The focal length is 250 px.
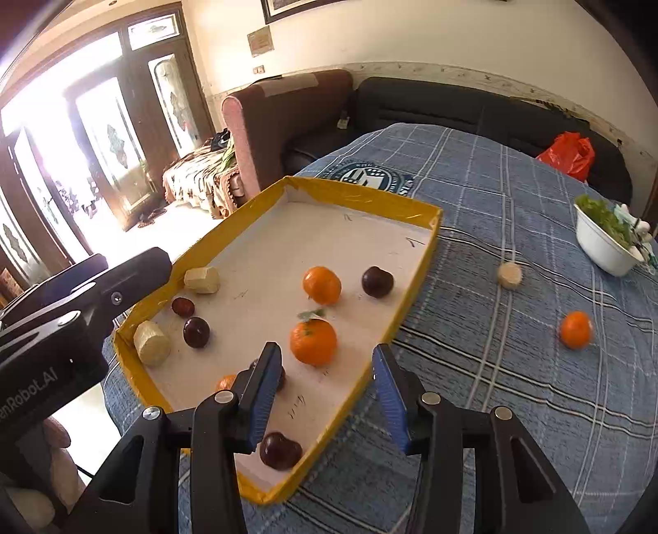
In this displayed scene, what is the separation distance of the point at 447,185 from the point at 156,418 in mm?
441

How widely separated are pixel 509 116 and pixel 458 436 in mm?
1563

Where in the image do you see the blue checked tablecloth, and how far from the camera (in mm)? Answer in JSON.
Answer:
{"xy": [513, 197], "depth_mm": 327}

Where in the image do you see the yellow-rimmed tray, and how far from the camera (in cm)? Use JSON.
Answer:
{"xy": [230, 225], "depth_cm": 29.9}

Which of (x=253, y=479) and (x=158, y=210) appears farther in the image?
(x=158, y=210)

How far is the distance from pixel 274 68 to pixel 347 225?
7.859ft

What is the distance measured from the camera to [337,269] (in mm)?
264

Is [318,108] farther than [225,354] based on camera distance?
Yes

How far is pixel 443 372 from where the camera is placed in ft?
0.585

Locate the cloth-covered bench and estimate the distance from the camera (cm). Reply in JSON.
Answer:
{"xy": [513, 370], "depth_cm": 16.4}

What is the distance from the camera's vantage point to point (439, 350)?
0.629ft

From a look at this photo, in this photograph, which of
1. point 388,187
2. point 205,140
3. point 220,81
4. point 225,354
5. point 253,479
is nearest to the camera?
point 253,479

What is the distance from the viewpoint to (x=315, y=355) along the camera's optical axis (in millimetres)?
185

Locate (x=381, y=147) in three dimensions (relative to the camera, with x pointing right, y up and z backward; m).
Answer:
(0.122, 0.294, -0.480)

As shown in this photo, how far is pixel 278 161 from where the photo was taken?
1.337 metres

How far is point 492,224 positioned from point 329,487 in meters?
0.350

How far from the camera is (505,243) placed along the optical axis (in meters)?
0.256

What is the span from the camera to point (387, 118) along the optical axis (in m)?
1.294

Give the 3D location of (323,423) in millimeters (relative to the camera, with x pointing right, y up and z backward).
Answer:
(-1, -102, -164)

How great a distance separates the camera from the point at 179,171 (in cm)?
185.0
